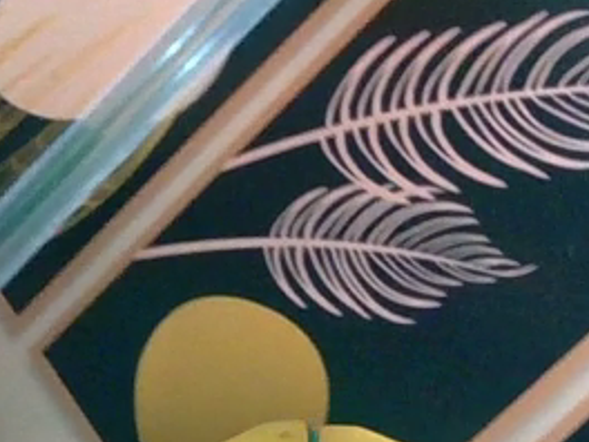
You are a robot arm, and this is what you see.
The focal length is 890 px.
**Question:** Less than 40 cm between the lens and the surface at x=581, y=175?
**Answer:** No.

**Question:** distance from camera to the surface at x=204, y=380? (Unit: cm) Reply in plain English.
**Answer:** The distance between the lens and the surface at x=204, y=380 is 77.2 cm.

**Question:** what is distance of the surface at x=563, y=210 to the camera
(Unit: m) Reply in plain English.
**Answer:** From the viewpoint of this photo, the surface at x=563, y=210 is 0.679 m away.

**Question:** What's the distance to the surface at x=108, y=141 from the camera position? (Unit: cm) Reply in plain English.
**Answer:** The depth of the surface at x=108, y=141 is 80.1 cm.

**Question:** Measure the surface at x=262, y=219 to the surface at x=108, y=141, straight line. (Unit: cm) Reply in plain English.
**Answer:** The surface at x=262, y=219 and the surface at x=108, y=141 sit about 16.2 cm from each other.

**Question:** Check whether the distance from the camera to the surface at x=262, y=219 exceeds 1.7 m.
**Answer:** No.

